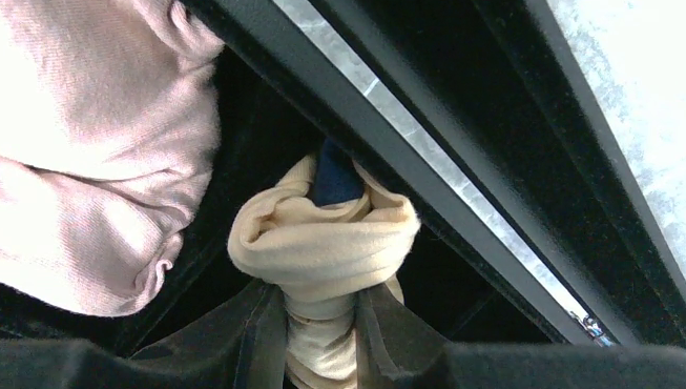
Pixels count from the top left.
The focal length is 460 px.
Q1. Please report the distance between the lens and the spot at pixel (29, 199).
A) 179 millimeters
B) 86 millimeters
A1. B) 86 millimeters

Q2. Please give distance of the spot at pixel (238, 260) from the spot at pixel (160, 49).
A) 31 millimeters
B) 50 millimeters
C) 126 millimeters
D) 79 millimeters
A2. B) 50 millimeters

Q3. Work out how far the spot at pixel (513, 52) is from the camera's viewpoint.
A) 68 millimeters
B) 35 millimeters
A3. A) 68 millimeters

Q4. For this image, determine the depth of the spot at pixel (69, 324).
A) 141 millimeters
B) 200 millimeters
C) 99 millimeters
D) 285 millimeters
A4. C) 99 millimeters

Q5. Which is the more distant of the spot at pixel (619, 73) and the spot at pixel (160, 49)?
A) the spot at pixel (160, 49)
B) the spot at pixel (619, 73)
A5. B) the spot at pixel (619, 73)

